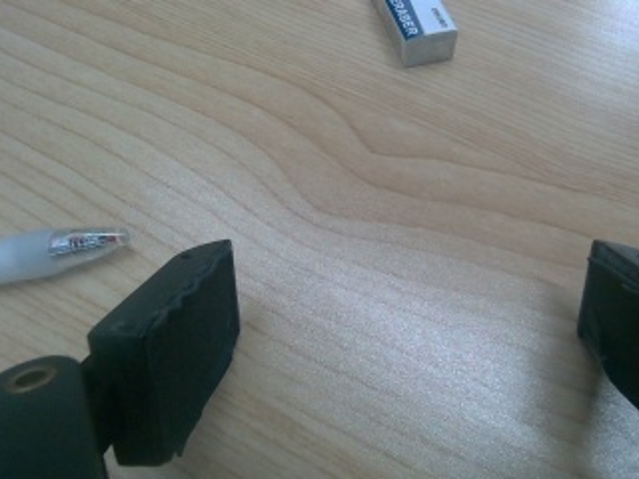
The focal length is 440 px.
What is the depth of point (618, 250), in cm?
8.2
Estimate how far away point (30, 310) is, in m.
0.105
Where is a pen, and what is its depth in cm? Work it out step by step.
Pixel: (30, 254)
Edges: (32, 233), (41, 276)
Span in pixels = √((41 − 32)² + (276 − 233)²) = 44 px
True span ≈ 1.1 cm
Distance from the camera = focal length × true span / span in pixels = 440 × 1.1 / 44 = 11.0 cm
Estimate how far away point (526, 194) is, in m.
0.121
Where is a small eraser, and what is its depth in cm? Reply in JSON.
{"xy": [408, 24], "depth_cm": 14.0}
